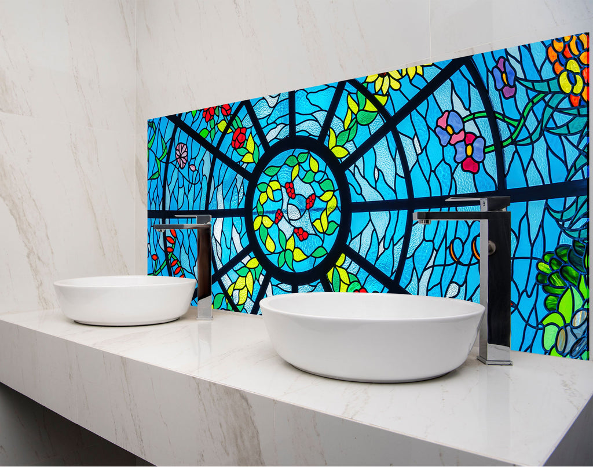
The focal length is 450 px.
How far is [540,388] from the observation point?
86cm

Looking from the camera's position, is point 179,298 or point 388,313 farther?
point 179,298

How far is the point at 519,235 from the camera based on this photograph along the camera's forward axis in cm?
111

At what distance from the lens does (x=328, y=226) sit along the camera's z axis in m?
1.44

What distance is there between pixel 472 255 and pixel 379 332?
49 centimetres

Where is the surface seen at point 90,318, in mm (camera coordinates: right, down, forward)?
(-639, 263, 1409)

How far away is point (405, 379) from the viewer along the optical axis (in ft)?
2.82

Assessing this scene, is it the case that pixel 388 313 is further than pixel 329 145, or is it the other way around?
pixel 329 145

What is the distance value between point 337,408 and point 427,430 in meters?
0.15

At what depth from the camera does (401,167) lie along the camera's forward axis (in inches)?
51.3

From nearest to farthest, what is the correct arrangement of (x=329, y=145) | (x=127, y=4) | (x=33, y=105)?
(x=329, y=145) → (x=33, y=105) → (x=127, y=4)

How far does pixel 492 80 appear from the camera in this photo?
1.15m

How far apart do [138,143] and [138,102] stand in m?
0.19

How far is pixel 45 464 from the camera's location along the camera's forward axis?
1754mm

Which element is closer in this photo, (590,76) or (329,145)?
(590,76)

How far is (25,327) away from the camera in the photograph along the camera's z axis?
1424 mm

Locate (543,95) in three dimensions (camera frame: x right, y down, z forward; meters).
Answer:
(0.59, -0.33, 1.08)

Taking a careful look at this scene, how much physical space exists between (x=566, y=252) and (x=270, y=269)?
89 centimetres

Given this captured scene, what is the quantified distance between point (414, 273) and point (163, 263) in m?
1.12

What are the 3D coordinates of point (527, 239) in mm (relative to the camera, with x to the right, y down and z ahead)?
(560, 15, 1099)

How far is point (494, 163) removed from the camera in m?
1.15

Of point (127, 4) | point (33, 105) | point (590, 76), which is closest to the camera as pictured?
point (590, 76)

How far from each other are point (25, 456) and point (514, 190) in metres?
1.92
